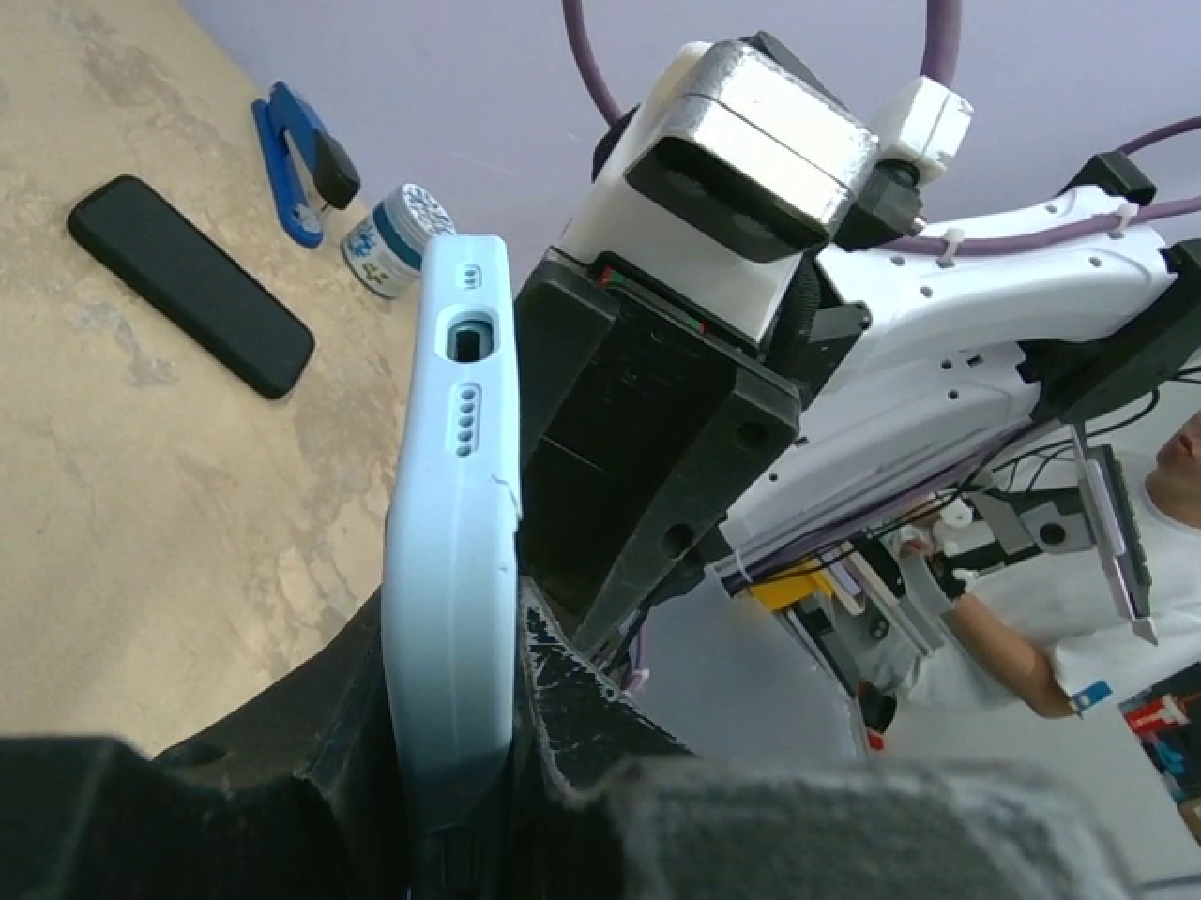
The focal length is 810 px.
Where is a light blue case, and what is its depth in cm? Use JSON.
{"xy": [449, 576], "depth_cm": 7.3}
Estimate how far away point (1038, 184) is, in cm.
65.3
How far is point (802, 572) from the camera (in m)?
0.873
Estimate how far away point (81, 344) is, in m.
0.398
